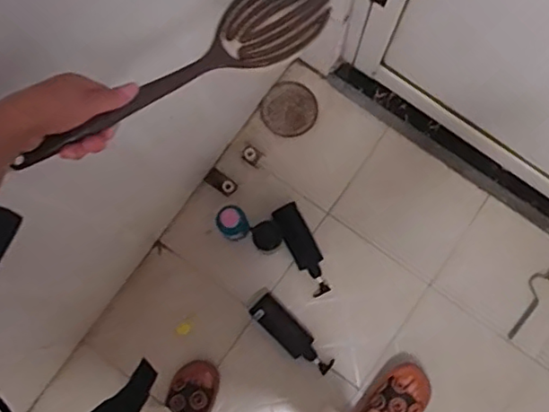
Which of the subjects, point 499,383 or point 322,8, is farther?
point 499,383

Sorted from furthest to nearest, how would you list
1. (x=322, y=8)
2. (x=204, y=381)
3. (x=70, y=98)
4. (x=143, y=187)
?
(x=204, y=381) > (x=143, y=187) > (x=322, y=8) > (x=70, y=98)

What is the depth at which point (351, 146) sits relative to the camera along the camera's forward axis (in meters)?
1.439

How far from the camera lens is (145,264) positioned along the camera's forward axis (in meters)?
1.391

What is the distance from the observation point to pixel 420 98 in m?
1.382

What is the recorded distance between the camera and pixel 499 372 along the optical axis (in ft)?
4.518

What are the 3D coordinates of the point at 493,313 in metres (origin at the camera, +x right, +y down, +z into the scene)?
(0.513, 0.252, 1.396)

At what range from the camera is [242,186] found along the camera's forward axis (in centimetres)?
141.0

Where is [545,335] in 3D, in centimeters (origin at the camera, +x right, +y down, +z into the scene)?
(62.7, 29.9, 138.1)

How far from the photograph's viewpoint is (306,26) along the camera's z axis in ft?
1.946

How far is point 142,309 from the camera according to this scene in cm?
137.0

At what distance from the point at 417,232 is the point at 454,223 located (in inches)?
3.51

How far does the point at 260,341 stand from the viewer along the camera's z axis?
1.361m

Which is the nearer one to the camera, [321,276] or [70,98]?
[70,98]

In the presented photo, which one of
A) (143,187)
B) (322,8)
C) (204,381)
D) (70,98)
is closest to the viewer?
(70,98)

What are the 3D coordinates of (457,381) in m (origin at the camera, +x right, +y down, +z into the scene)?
(0.422, 0.405, 1.382)

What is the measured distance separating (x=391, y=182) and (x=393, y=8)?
43.8 centimetres

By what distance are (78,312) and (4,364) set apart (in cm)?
16.7

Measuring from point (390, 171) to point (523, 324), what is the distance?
0.468m

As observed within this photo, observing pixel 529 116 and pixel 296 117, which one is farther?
pixel 296 117

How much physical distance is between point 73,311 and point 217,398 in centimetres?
37.9

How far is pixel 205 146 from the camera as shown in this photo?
3.982 ft

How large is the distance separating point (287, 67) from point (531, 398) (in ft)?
3.129
